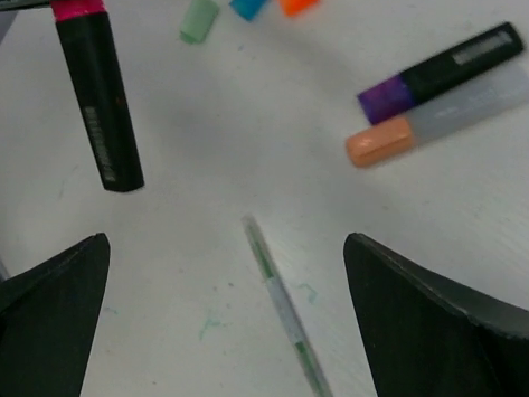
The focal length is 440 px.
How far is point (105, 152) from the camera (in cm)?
17.9
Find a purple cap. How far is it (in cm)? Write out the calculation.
Pixel: (381, 97)
Edges: (364, 111), (409, 88)
Size in pixels = sqrt((409 - 364)**2 + (111 - 88)**2) = 51 px
Physical size ~ 3.3 cm
Depth = focal length * physical size / size in pixels = 440 * 3.3 / 51 = 28.5 cm
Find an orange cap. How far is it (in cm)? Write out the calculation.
Pixel: (378, 144)
Edges: (348, 156), (412, 129)
Size in pixels = sqrt((412 - 348)**2 + (156 - 129)**2) = 69 px
Physical size ~ 4.5 cm
Depth = focal length * physical size / size in pixels = 440 * 4.5 / 69 = 28.7 cm
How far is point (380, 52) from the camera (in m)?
0.33
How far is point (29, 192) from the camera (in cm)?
50.6
